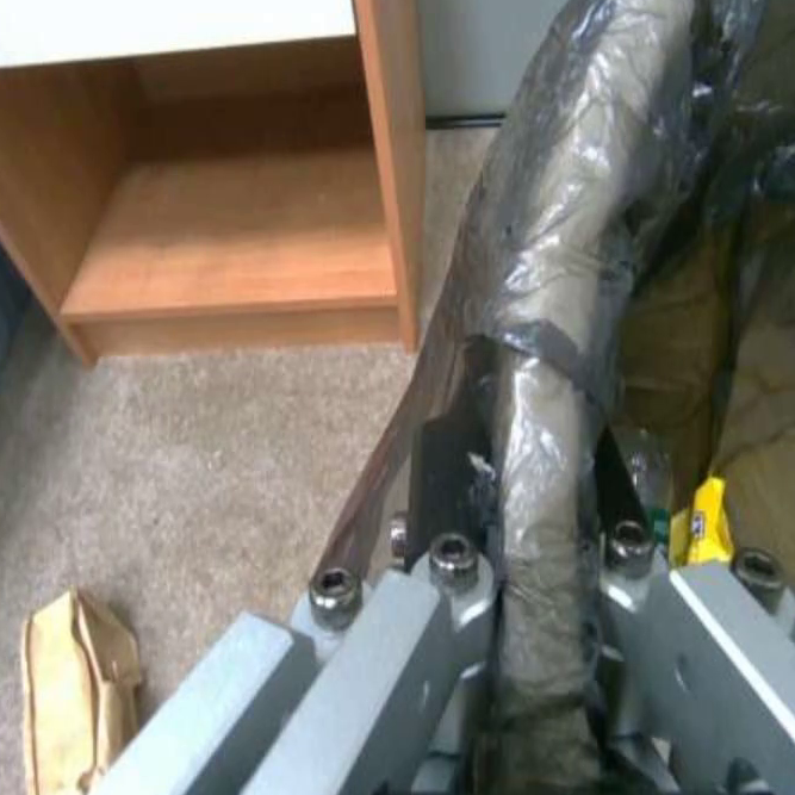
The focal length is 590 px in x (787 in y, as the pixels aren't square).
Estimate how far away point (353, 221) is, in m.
0.649
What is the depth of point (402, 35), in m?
0.573
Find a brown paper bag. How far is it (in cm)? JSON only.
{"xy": [78, 652], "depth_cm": 47.1}
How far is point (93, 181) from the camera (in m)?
0.677
